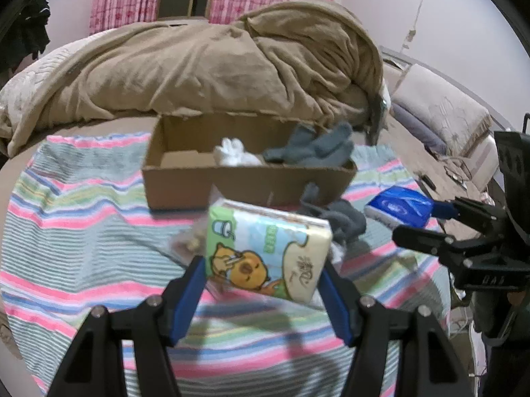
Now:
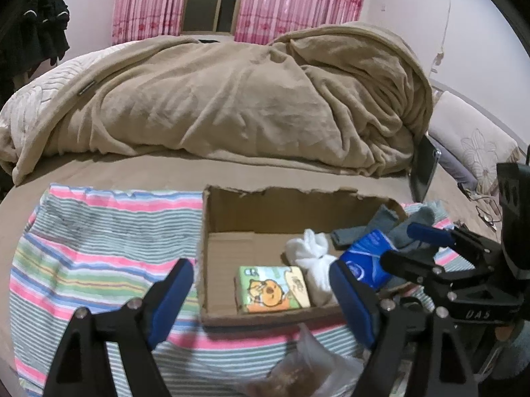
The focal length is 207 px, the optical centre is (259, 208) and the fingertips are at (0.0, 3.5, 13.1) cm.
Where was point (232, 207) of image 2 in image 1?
[179, 129]
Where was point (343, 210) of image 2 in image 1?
[269, 132]
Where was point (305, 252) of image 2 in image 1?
[224, 154]
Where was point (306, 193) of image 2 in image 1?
[233, 116]
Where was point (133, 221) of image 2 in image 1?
[109, 155]
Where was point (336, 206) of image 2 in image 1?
[262, 129]
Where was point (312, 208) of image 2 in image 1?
[241, 130]
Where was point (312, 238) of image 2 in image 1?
[229, 144]
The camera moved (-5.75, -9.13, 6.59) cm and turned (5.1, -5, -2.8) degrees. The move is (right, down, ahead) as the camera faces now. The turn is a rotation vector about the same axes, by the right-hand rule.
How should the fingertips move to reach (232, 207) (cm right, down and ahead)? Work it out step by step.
Same point in image 1: (179, 129)
Lens distortion: too large to triangulate
Depth by eye ~ 21.6 cm
Right of the camera = (x - centre x) * depth / focal length = (232 - 259) * 21.6 / 207 = -2.8 cm
Down from the camera = (y - centre y) * depth / focal length = (207 - 208) * 21.6 / 207 = -0.1 cm
Offset = (right, down, depth) - fingertips = (-2.8, -0.1, 21.6) - (0.0, 3.5, 13.1) = (-2.8, -3.6, 8.5) cm
If I closed now, would that point be between the fingertips? no
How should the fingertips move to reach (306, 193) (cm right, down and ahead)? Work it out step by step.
Same point in image 1: (233, 116)
Lens distortion: too large to triangulate
Depth by eye ~ 22.1 cm
Right of the camera = (x - centre x) * depth / focal length = (306 - 259) * 22.1 / 207 = 5.0 cm
Down from the camera = (y - centre y) * depth / focal length = (193 - 208) * 22.1 / 207 = -1.6 cm
Offset = (right, down, depth) - fingertips = (5.0, -1.6, 22.1) - (0.0, 3.5, 13.1) = (5.0, -5.1, 9.0) cm
If I closed now, would that point be between the fingertips? no
